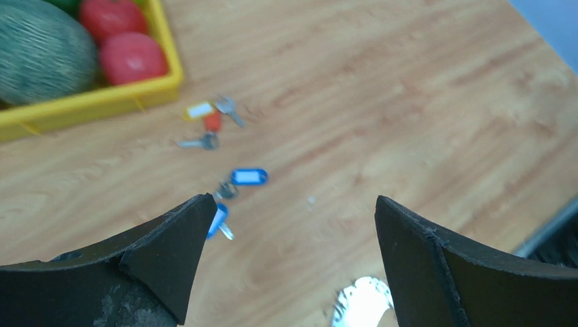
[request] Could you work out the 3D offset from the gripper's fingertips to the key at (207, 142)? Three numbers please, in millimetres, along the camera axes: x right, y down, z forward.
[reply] (-116, -49, 250)
